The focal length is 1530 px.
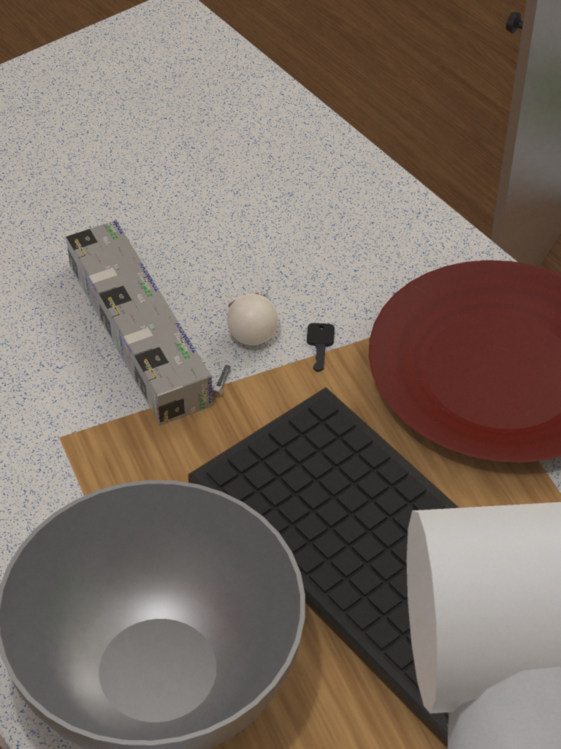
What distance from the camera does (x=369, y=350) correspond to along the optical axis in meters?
1.160

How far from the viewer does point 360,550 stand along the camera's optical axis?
1.044 metres

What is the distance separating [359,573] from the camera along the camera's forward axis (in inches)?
40.62

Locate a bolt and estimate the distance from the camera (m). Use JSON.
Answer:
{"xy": [220, 382], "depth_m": 1.158}

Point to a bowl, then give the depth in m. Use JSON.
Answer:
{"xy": [151, 616], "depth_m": 1.023}

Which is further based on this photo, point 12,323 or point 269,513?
point 12,323

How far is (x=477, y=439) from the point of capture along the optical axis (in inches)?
43.90

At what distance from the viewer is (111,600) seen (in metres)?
1.022

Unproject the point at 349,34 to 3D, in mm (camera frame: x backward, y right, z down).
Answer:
(-2885, 130, -641)

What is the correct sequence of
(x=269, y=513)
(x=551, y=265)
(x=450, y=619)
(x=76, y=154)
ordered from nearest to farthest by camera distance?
(x=450, y=619) → (x=269, y=513) → (x=76, y=154) → (x=551, y=265)

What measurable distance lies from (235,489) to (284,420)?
75mm

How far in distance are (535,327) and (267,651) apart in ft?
1.216

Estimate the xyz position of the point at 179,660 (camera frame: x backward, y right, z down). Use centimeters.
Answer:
(-100.2, -6.6, 18.8)

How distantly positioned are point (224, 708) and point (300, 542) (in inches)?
5.23

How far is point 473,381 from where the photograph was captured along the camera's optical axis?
116.2 centimetres

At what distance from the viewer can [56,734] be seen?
0.971 m

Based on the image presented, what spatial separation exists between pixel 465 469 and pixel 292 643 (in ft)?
0.753

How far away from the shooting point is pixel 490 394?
115.4 centimetres

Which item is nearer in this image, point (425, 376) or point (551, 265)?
point (425, 376)
